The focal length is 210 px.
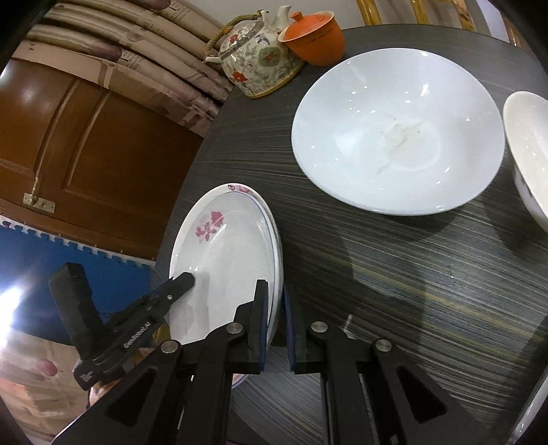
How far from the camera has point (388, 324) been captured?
0.398ft

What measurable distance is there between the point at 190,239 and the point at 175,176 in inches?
29.02

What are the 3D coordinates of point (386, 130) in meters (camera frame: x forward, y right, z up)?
(0.141, 0.094, 0.084)

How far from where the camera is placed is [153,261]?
2.841ft

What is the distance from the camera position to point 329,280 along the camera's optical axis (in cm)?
15.9

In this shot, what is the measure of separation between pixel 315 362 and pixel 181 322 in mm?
167

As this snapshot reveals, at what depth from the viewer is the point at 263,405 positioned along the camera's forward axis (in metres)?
0.158

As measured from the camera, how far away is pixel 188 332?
18.0 centimetres

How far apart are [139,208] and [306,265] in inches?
32.92

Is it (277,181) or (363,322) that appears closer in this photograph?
(363,322)

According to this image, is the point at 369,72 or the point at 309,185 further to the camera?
the point at 309,185

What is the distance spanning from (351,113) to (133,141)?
828 mm

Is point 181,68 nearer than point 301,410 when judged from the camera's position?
No

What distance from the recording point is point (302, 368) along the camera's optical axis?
6.2cm

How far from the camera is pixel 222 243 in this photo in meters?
0.199

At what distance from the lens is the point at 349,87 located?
0.135 metres

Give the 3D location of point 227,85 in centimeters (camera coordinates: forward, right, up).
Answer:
(62.2, -16.4, 53.8)

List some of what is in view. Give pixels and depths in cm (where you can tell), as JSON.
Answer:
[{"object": "brown door", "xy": [79, 136]}, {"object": "large white bowl", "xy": [397, 134], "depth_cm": 13.5}, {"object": "held plate", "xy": [225, 267], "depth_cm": 19.1}]
